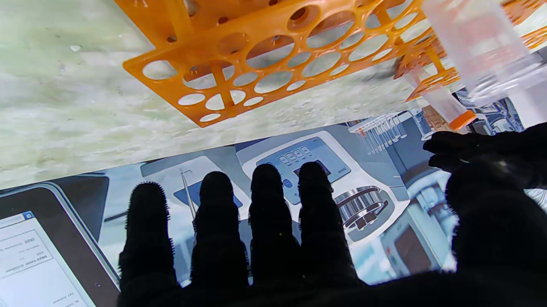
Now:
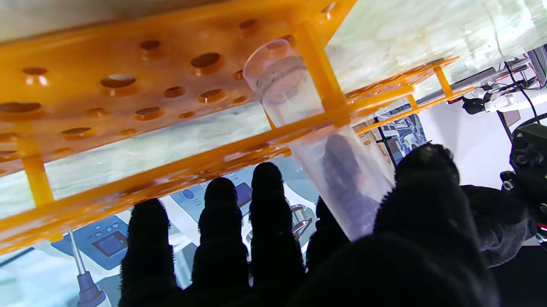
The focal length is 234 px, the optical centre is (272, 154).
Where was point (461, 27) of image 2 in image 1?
out of view
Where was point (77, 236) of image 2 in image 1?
[190, 190]
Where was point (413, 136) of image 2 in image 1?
[506, 122]
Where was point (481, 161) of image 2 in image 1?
out of view
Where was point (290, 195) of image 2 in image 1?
[363, 176]
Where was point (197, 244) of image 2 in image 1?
hidden
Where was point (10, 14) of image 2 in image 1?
out of view
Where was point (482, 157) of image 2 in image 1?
out of view
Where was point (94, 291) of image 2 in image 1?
hidden
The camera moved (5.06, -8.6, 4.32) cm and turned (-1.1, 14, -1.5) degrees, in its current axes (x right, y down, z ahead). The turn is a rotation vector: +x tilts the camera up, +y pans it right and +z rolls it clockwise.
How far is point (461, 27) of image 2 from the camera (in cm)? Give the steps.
Match in image 1: out of view, so can't triangulate
Estimated depth ≈ 21.6 cm
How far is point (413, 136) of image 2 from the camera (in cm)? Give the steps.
Match in image 1: (506, 122)
Lens distortion: small
Corrected for the turn = (506, 122) rotated by (1.1, -14, 1.5) degrees = (414, 128)
Disparity in y = 128 − 136 = -8 px, too small to triangulate
Estimated depth ≈ 235.2 cm
